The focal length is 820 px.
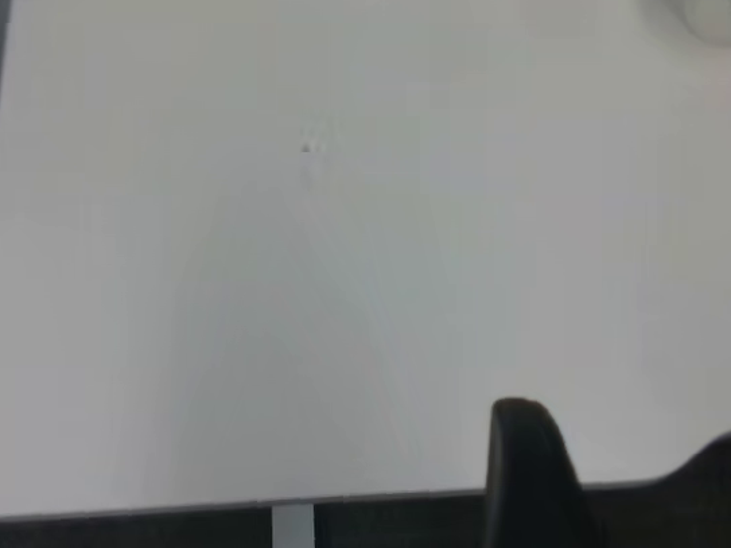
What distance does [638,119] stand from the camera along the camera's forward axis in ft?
1.838

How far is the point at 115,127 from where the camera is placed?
0.577 meters

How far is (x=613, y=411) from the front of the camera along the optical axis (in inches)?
18.84

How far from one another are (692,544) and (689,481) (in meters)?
0.095

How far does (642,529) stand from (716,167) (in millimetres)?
894

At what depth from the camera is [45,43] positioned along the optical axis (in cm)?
61.1

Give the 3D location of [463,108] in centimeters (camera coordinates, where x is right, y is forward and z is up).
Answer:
(6.8, 57.1, 11.5)

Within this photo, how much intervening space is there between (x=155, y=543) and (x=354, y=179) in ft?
3.147

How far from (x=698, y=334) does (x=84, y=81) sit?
0.447 meters

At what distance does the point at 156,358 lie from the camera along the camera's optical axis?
50.4 centimetres

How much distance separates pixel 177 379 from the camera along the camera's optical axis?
0.498 m

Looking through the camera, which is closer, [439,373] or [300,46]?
[439,373]

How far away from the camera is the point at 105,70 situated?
0.598 meters

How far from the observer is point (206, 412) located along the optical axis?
48.8 cm

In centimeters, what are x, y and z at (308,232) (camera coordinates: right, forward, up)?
(-3.7, 53.6, 2.7)

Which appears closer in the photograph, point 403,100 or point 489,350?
point 489,350

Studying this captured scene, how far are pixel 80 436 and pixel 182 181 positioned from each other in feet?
0.589

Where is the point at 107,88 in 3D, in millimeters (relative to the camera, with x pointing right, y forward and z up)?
(-185, 592, 134)

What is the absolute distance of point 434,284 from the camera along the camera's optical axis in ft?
1.695

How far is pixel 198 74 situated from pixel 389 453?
305 mm
